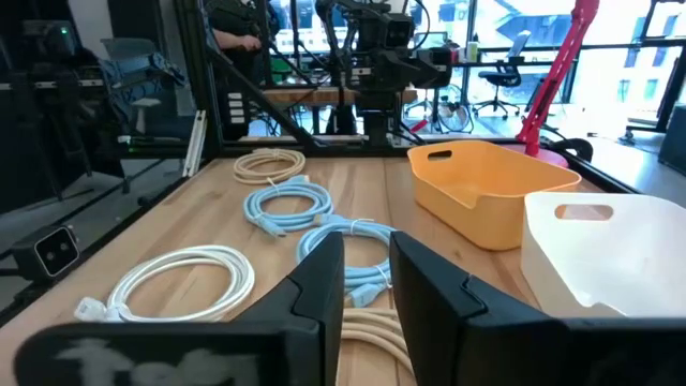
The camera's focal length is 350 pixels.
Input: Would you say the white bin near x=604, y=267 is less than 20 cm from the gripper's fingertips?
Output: no
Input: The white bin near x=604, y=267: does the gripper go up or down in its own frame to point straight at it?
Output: down
